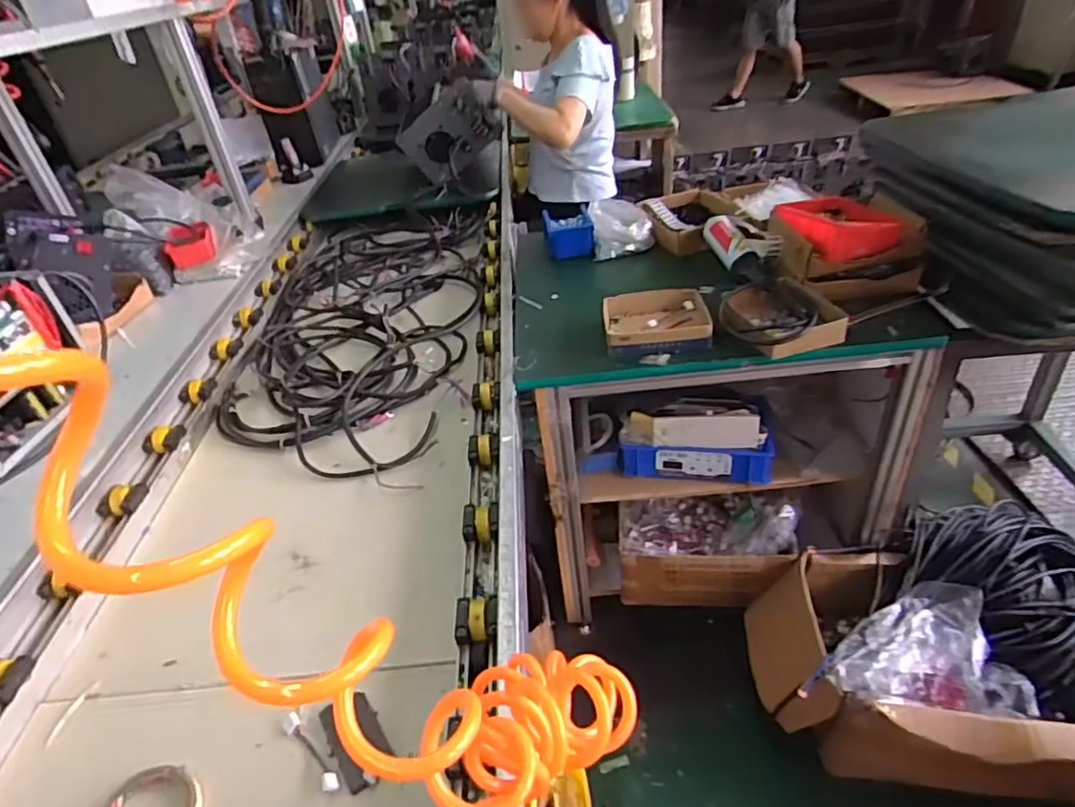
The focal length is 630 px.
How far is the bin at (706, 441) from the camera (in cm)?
139.7
